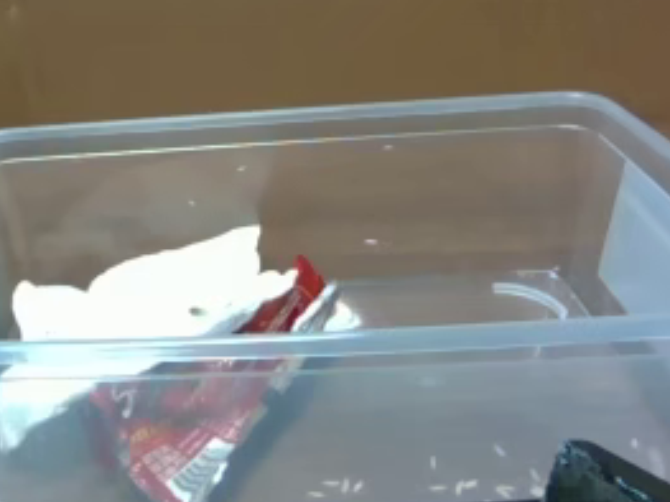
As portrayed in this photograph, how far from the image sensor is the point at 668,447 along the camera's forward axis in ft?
1.066

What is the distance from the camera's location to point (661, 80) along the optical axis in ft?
2.100

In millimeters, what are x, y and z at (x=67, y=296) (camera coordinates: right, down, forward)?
(-135, 24, 406)

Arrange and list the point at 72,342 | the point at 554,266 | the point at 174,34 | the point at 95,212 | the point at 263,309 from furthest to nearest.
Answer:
the point at 174,34, the point at 554,266, the point at 95,212, the point at 263,309, the point at 72,342

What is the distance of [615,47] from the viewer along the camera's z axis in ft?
2.042

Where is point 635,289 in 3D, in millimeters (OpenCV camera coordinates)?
(127, 15, 403)

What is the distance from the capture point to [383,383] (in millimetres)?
286

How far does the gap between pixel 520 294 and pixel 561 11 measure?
0.795 ft

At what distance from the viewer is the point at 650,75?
638mm

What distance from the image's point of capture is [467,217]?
1.483ft

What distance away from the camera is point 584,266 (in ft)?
1.467

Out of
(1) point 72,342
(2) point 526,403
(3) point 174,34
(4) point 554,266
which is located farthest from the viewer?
(3) point 174,34

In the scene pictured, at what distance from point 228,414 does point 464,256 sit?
21.1 centimetres

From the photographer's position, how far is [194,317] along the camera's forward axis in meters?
0.388

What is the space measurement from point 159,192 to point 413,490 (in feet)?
0.622

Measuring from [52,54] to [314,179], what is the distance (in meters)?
0.264

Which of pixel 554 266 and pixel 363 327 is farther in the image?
pixel 554 266

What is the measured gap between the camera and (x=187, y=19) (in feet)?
1.874

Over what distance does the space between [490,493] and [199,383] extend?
0.122 m

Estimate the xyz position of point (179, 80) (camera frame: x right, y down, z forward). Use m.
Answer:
(-0.114, -0.125, 0.596)

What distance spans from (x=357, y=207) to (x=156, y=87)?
231 millimetres

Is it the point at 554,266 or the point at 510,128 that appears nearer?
the point at 510,128

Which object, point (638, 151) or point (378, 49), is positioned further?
point (378, 49)
